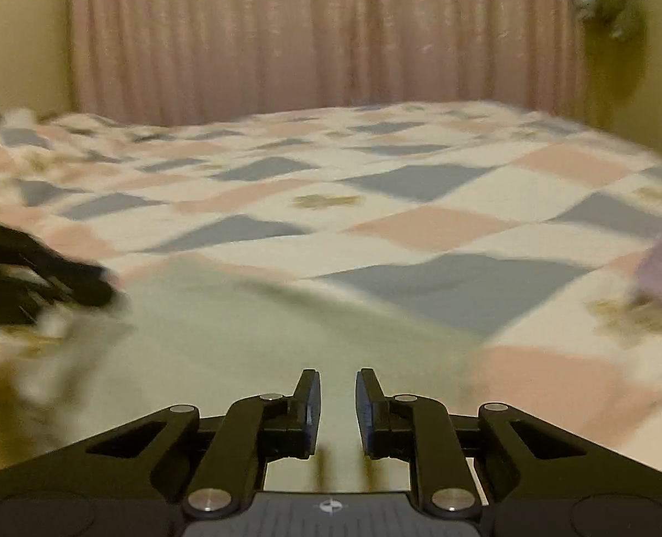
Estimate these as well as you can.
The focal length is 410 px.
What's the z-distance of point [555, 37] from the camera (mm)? Depth: 1568 millimetres.
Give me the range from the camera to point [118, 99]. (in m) Its depth is about 1.802 metres.
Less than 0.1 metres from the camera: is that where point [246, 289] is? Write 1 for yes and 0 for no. 0
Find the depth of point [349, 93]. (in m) About 1.774 metres from the camera.
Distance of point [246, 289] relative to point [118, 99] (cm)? They're about 206.4 centimetres apart.
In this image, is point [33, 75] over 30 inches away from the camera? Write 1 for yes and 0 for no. 1
